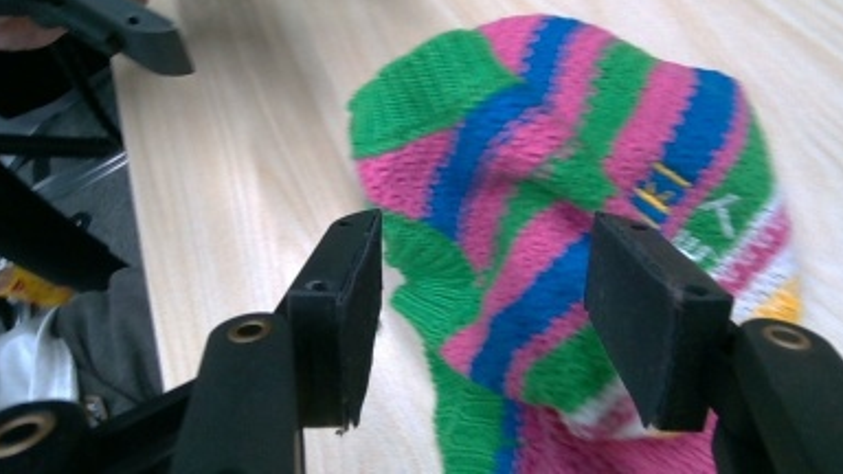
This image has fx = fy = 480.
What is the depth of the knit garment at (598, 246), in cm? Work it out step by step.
Physical size ≈ 12.5 cm
Edges: (394, 297), (780, 201)
Apparent size = √((780 - 394)² + (297 - 201)²) = 398 px
Depth = focal length · physical size / apparent size = 480 · 12.5 / 398 = 15.1 cm
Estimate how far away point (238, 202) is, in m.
0.226
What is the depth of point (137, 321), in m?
0.324
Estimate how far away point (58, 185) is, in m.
1.262
